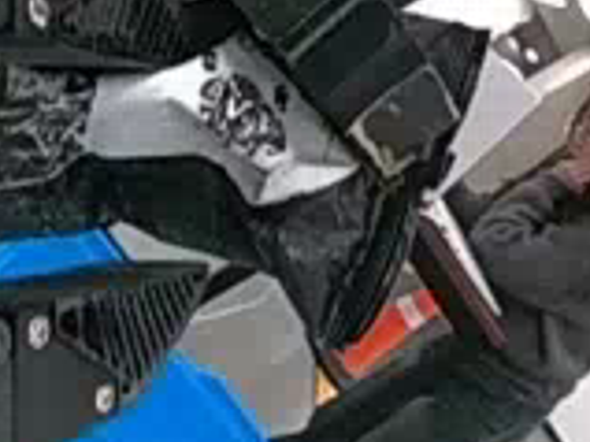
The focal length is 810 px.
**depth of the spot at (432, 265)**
It's 1.26 m away.

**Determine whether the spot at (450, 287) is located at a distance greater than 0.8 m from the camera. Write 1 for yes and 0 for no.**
1

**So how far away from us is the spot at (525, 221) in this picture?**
Depth: 1.53 m.

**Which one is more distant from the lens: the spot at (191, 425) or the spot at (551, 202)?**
The farther one is the spot at (551, 202).

